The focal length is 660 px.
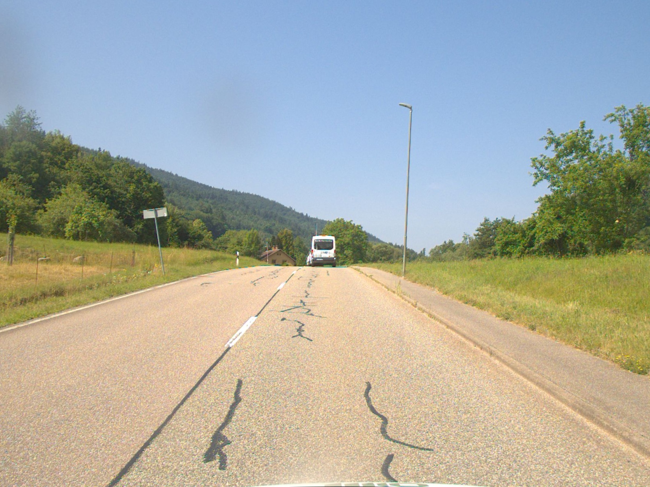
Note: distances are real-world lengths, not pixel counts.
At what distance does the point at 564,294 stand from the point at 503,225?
43.1m

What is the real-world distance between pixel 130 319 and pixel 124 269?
16167 millimetres

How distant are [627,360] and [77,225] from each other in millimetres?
54825

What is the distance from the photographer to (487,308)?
15230 millimetres

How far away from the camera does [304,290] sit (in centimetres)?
2142

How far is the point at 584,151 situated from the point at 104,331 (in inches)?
891

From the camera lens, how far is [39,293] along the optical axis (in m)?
18.3

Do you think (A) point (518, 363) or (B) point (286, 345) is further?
(B) point (286, 345)

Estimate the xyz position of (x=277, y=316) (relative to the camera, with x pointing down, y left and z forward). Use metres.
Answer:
(1.45, 0.98, 13.66)

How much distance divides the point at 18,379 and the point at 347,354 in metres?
4.09

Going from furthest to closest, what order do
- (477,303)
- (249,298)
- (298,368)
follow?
(249,298) → (477,303) → (298,368)

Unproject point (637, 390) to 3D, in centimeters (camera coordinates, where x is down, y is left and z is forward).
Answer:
(145, -324, 673)

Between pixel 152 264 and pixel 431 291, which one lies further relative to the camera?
pixel 152 264

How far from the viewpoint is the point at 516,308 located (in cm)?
1359

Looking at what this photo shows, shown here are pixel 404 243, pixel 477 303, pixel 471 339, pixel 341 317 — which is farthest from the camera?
pixel 404 243

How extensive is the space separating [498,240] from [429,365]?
160 ft

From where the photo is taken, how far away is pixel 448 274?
24621mm

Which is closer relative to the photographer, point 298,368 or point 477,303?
point 298,368

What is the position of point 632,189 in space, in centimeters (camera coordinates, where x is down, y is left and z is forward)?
(-213, -1283, 2705)

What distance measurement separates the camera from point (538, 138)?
2750 cm

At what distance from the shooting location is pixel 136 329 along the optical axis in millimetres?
11274

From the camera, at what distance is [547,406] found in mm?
6321

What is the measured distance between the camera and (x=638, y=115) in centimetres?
2661
